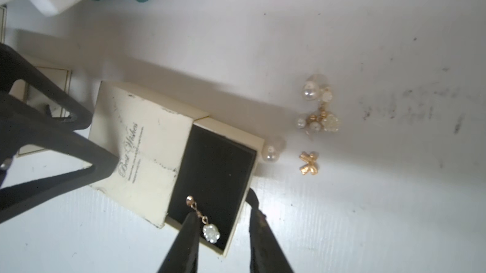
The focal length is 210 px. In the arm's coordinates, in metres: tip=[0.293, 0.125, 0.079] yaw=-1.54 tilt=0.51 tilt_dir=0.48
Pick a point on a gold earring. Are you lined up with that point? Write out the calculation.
Gold earring: pixel (211, 232)
Spot straight below the gripper: (231, 195)
Gap right in the image ≈ -0.014 m
Gap up in the image ≈ -0.025 m
Image right, in the arm's axes = (cos(yaw), sin(yaw)) = (cos(-1.54), sin(-1.54)) = (0.031, -1.000)
Image up, in the arm's axes = (-sin(yaw), cos(yaw)) = (1.000, 0.031)
Move = gap right × image right + gap up × image up = -0.014 × (0.031, -1.000) + (-0.025) × (1.000, 0.031) = (-0.025, 0.013) m
New position = tip + move = (0.293, 0.125) + (-0.025, 0.013) = (0.268, 0.138) m
Distance to move = √((-0.025)² + 0.013²) = 0.028 m
Lined up (within 0.02 m)? 0.028 ≥ 0.02, so no
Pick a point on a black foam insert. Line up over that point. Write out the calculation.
Black foam insert: pixel (217, 160)
Spot straight below the gripper: (231, 195)
Gap right in the image ≈ -0.009 m
Gap up in the image ≈ 0.019 m
Image right, in the arm's axes = (cos(yaw), sin(yaw)) = (cos(-1.54), sin(-1.54)) = (0.031, -1.000)
Image up, in the arm's axes = (-sin(yaw), cos(yaw)) = (1.000, 0.031)
Move = gap right × image right + gap up × image up = -0.009 × (0.031, -1.000) + 0.019 × (1.000, 0.031) = (0.019, 0.010) m
New position = tip + move = (0.293, 0.125) + (0.019, 0.010) = (0.312, 0.135) m
Distance to move = √(0.019² + 0.010²) = 0.021 m
Lined up to begin with (within 0.02 m)? 0.021 ≥ 0.02, so no
